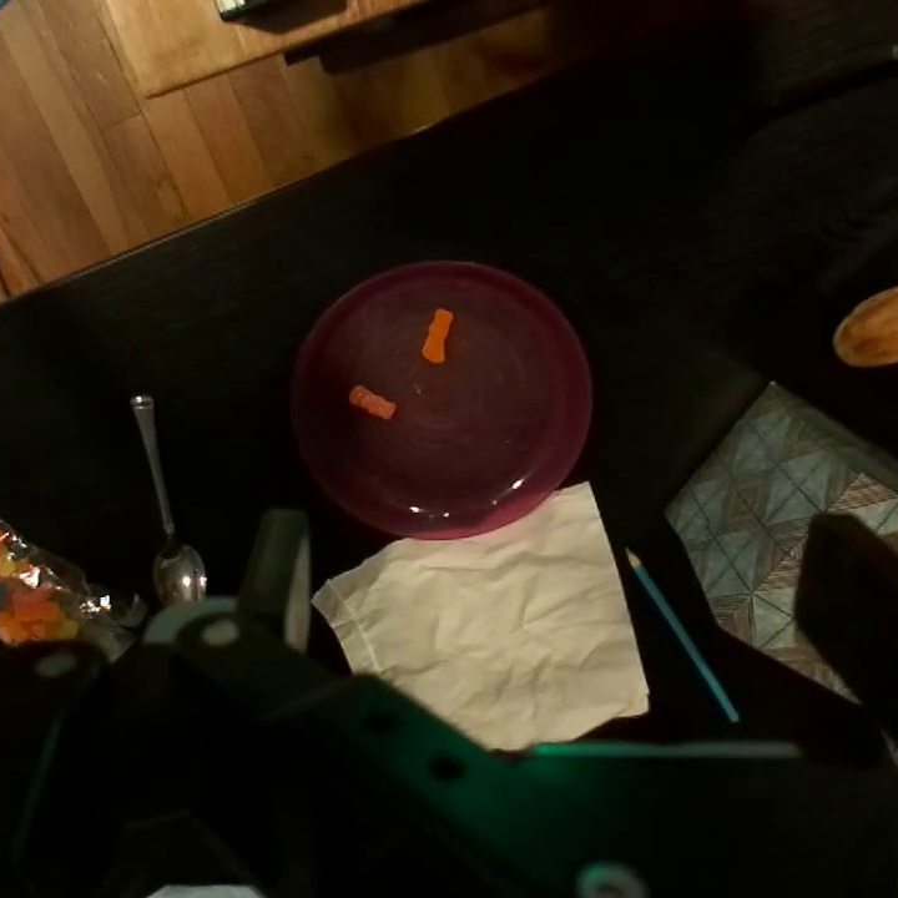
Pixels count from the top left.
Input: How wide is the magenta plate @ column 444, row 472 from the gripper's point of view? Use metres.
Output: 0.185 m
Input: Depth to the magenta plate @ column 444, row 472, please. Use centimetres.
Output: 60.3 cm
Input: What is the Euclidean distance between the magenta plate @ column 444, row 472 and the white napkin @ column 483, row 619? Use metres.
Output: 0.119 m
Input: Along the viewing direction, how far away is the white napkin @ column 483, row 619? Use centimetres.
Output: 64.8 cm
